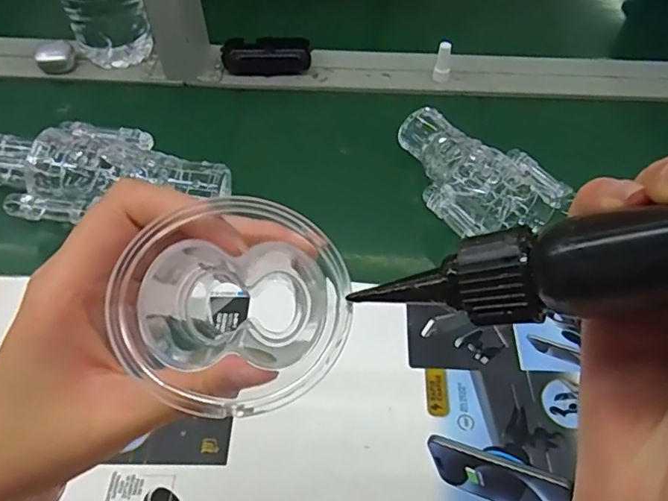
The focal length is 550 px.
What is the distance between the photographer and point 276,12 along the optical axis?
956 millimetres

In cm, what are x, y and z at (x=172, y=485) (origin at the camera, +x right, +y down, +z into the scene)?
(-11.5, 16.9, 40.6)

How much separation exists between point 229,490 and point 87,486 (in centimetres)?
10.1

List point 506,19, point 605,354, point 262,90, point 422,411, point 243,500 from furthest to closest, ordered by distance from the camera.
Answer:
point 506,19 → point 262,90 → point 422,411 → point 243,500 → point 605,354

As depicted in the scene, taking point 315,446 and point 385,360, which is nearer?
point 315,446

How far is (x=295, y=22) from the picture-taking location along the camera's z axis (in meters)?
0.964

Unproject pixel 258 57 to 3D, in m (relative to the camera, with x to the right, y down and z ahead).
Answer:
(-0.096, -0.248, 0.720)

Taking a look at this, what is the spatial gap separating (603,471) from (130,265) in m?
0.158

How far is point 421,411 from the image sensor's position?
436mm

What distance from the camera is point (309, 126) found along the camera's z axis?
650 mm

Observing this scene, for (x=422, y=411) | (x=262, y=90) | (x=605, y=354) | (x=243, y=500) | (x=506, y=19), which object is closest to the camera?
(x=605, y=354)

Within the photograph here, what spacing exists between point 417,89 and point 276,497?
20.27 inches

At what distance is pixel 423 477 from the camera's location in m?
0.406

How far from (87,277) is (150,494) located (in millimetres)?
284

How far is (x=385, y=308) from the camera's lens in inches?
19.09

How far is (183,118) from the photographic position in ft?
2.176

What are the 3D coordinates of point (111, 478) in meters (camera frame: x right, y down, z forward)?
(-0.160, 0.164, 0.409)

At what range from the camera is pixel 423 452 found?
0.417 metres

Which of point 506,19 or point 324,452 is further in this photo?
point 506,19

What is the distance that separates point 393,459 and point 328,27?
0.780 m

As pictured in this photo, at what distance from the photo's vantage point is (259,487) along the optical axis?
397 mm

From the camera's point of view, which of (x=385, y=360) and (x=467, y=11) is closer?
(x=385, y=360)

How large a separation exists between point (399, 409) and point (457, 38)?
0.774 m
